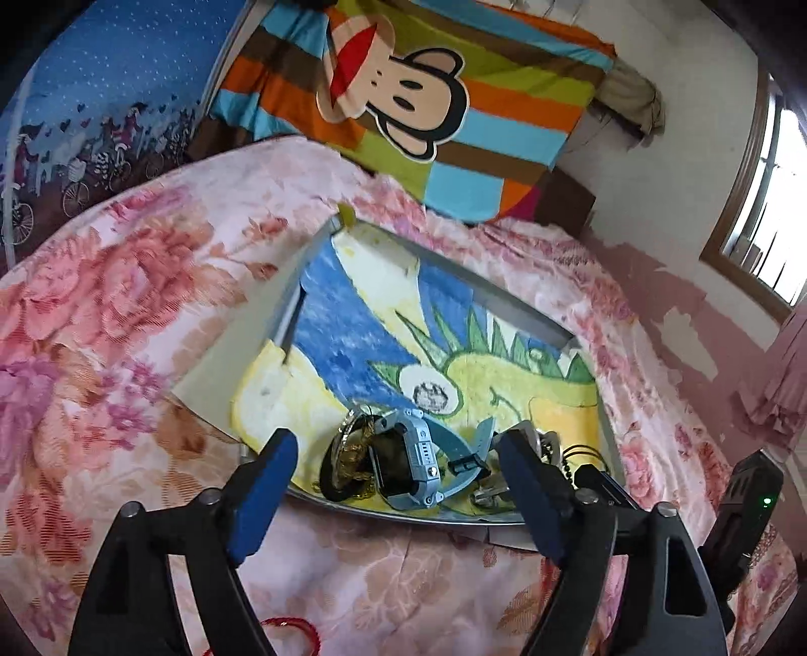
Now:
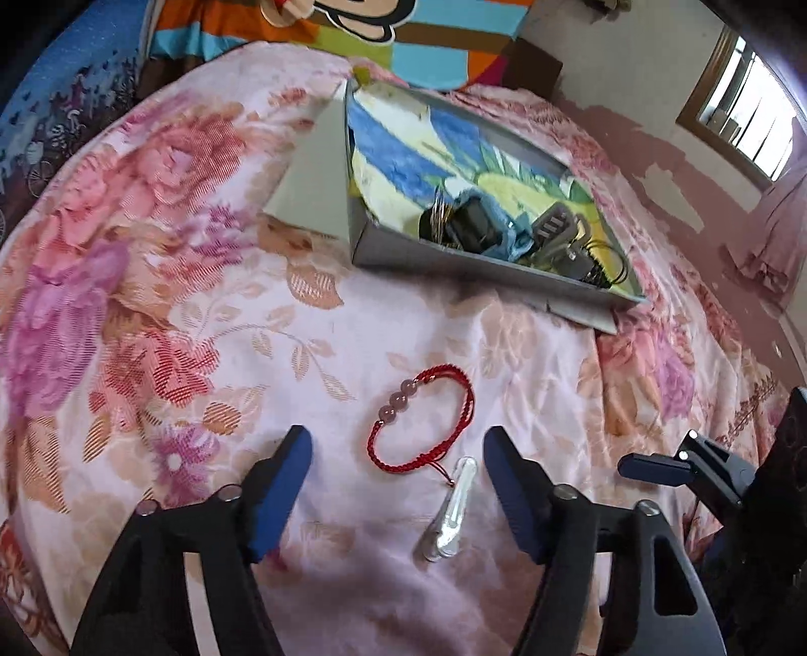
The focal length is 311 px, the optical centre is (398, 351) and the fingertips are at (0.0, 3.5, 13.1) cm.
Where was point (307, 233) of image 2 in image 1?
[207, 428]
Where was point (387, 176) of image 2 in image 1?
[320, 367]
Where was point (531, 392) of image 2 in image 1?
[422, 640]
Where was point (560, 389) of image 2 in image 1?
[467, 635]
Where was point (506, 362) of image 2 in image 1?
[386, 618]
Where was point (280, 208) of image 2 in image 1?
[191, 389]
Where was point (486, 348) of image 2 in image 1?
[365, 604]
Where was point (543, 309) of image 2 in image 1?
[480, 540]
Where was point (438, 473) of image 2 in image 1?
out of view
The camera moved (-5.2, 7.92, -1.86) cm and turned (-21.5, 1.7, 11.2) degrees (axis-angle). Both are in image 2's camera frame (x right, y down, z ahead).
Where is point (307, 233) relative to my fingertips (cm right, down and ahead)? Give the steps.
Match in image 1: (207, 428)
Lens distortion: too large to triangulate
Estimated depth ~ 17.0 cm
Right of the camera ~ -5.4 cm
Down from the camera ~ -7.1 cm
Offset = (right, down, depth) - fingertips = (-5.4, -7.1, 17.0) - (0.0, 3.5, 13.1) = (-5.4, -10.6, 3.9) cm
Between the fingers? no
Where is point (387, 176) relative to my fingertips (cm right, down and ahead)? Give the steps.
Match in image 1: (320, 367)
Lens distortion: too large to triangulate
Estimated depth ~ 20.4 cm
Right of the camera ~ -0.8 cm
Down from the camera ~ -13.0 cm
Offset = (right, down, depth) - fingertips = (-0.8, -13.0, 20.4) - (0.0, 3.5, 13.1) = (-0.8, -16.5, 7.3) cm
Between the fingers? no
